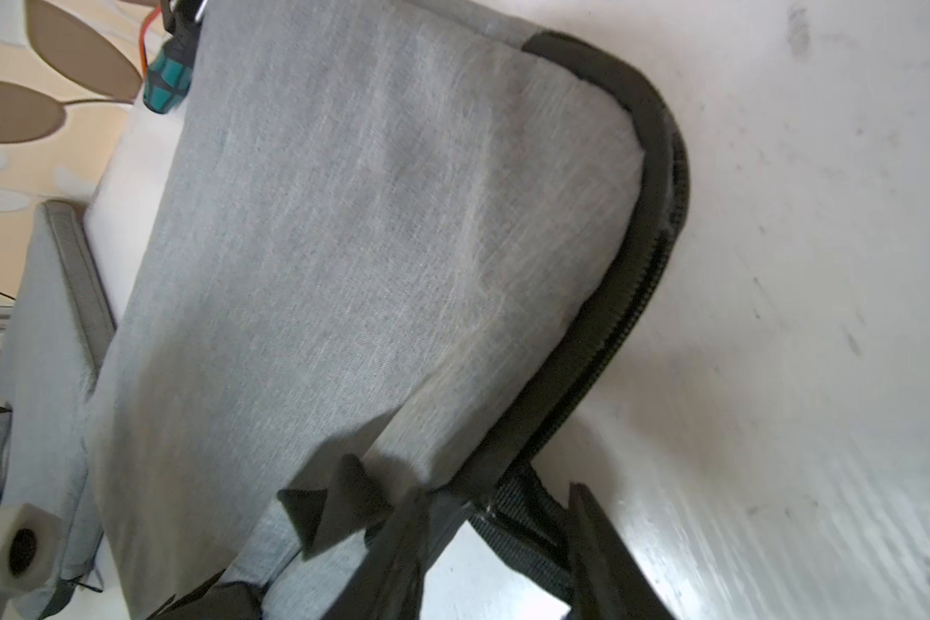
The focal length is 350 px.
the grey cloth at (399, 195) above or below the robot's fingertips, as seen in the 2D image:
Above
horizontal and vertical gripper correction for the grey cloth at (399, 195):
Left 1.3 inches; up 2.6 inches
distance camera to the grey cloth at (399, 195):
5.2 inches
